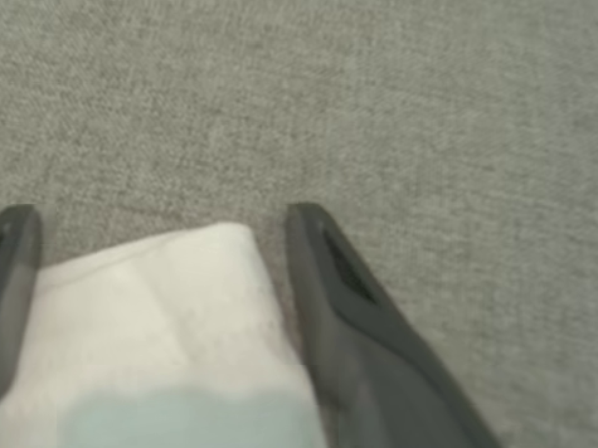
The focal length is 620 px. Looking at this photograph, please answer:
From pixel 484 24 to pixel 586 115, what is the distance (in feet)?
0.09

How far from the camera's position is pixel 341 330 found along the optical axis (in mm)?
84

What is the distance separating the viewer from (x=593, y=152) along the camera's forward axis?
0.14 m

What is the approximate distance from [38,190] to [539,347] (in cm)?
8.4

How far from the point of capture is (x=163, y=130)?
11.1 cm

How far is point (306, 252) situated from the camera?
0.10 meters

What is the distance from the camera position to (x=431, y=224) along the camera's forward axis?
0.12 meters

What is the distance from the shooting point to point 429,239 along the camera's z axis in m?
0.12

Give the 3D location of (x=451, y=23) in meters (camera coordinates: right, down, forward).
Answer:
(0.033, -0.045, 0.148)

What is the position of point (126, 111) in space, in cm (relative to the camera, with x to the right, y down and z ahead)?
(-3.1, -2.1, 11.1)

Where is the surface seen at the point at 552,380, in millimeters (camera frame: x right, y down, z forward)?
(37, 24, 109)

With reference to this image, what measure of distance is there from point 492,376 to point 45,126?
0.08 metres

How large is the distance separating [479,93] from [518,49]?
1.9cm

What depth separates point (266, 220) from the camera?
4.19 inches

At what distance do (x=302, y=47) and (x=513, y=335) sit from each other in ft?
0.22

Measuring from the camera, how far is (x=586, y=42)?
155mm

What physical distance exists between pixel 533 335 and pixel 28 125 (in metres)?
0.09

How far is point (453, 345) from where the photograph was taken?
0.347ft
